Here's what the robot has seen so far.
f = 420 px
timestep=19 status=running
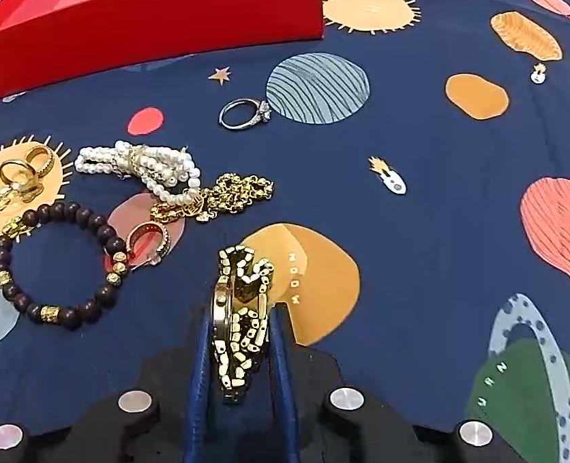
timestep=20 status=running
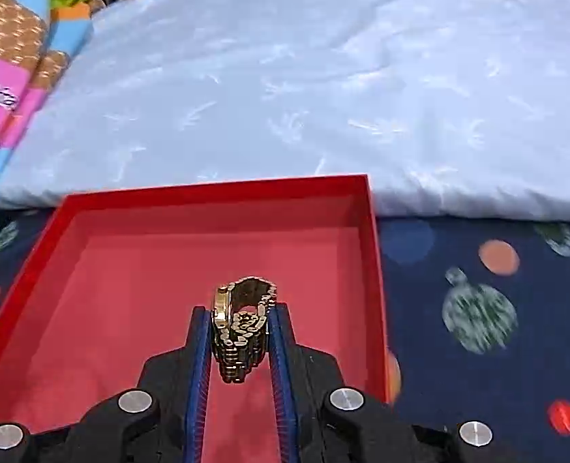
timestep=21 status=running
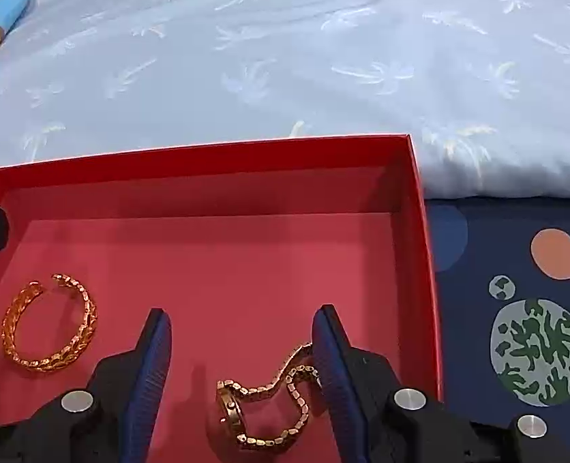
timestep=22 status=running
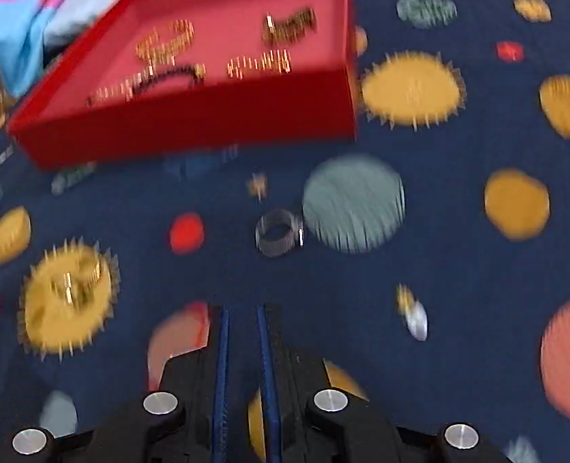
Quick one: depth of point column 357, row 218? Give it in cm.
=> 19.7 cm, roughly.
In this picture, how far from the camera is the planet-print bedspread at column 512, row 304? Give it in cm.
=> Roughly 15.4 cm from the viewpoint.
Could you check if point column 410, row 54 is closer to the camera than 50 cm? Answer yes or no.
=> Yes
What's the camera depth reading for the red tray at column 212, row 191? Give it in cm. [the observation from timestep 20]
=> It's about 30.9 cm away.
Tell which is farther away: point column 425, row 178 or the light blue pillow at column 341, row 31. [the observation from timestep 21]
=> The light blue pillow at column 341, row 31 is the more distant one.
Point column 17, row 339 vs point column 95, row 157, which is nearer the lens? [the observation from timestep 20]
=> Point column 17, row 339, it seems.
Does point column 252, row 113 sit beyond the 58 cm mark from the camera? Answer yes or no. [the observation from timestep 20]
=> No
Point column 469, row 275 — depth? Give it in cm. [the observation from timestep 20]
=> Approximately 27.4 cm.
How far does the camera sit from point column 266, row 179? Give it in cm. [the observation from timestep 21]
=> It's about 20.3 cm away.
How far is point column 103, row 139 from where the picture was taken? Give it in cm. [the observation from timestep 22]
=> Estimated at 25.1 cm.
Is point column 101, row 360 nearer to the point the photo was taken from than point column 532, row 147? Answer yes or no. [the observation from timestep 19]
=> Yes
